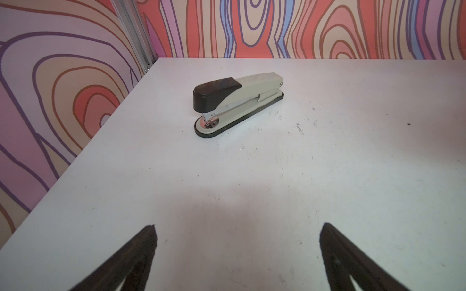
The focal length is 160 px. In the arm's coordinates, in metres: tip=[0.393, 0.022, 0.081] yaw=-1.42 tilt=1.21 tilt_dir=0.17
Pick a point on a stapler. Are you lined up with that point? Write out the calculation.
Stapler: pixel (228, 99)
Spot straight below the gripper: (236, 260)
Offset right in the picture ~ -0.005 m
Offset up in the picture ~ 0.160 m
Picture right, in the arm's axes = (cos(yaw), sin(yaw)) = (cos(-1.42), sin(-1.42)) = (0.150, -0.989)
Picture up, in the arm's axes = (-sin(yaw), cos(yaw)) = (0.989, 0.150)
Move = offset right * picture right + offset up * picture up = -0.005 * (0.150, -0.989) + 0.160 * (0.989, 0.150) = (0.157, 0.029) m
Target = tip + move = (0.393, 0.022) + (0.157, 0.029) = (0.550, 0.051) m
Distance to move = sqrt(0.157**2 + 0.029**2) = 0.160 m
Lined up (within 0.02 m)? 0.160 >= 0.02, so no
